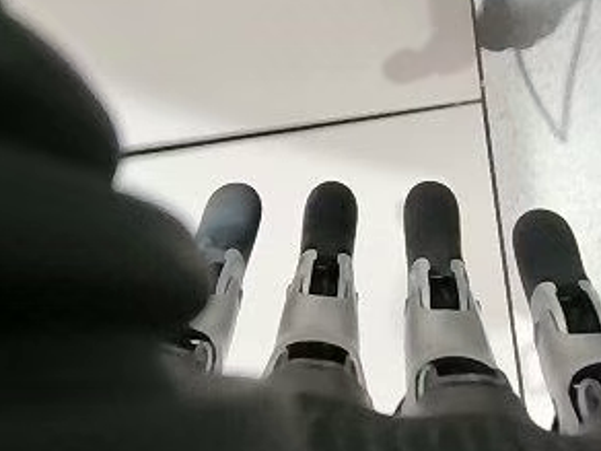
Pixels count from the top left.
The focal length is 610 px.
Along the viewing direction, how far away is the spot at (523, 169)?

49.4 cm

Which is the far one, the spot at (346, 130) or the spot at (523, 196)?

the spot at (523, 196)

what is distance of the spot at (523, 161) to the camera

49.3 cm

